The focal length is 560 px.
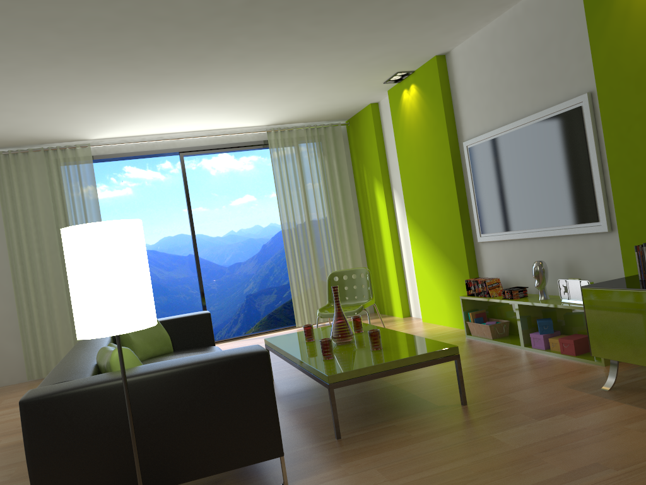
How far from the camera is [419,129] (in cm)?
575

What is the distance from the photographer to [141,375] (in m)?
2.32

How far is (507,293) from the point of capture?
178 inches

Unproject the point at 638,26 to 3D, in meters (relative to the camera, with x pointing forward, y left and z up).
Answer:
(3.21, -1.81, 1.24)

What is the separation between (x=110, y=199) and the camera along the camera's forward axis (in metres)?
12.4

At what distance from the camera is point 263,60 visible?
468cm

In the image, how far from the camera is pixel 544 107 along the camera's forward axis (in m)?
4.16

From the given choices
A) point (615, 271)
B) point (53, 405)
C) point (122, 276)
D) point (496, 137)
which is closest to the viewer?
point (122, 276)

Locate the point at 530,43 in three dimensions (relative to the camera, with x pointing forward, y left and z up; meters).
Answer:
(4.20, -1.56, 1.49)

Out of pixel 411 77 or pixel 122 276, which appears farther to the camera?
pixel 411 77

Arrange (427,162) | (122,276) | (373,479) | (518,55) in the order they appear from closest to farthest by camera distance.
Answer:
(122,276) → (373,479) → (518,55) → (427,162)

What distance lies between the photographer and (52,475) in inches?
86.4

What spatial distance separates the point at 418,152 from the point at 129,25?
3196mm

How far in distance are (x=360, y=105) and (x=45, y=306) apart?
4.33 m

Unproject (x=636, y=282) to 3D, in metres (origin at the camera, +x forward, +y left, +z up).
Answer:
(3.07, -1.72, -0.22)

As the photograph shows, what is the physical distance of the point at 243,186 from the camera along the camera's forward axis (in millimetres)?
13284

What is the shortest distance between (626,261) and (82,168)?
5625 mm

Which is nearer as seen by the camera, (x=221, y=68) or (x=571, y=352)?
(x=571, y=352)

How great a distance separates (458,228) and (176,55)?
115 inches

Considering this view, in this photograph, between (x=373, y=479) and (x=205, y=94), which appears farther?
(x=205, y=94)

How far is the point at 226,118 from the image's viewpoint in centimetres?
646

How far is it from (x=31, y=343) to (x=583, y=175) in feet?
19.0

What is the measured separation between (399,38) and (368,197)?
9.38 feet
